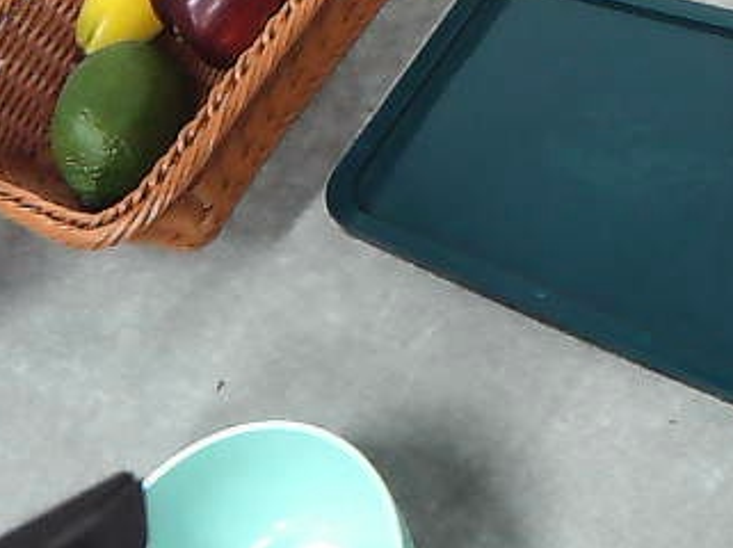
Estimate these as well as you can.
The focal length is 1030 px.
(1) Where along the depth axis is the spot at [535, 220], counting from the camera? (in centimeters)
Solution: The depth is 42.4 cm.
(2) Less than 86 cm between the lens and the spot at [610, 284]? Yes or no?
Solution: yes
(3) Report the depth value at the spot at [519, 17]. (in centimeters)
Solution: Depth: 48.5 cm.
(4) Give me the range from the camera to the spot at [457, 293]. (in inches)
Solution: I'd estimate 16.8 in.
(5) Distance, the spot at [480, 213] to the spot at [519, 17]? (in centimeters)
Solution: Around 11.1 cm.
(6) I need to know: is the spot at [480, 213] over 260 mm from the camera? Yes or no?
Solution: yes
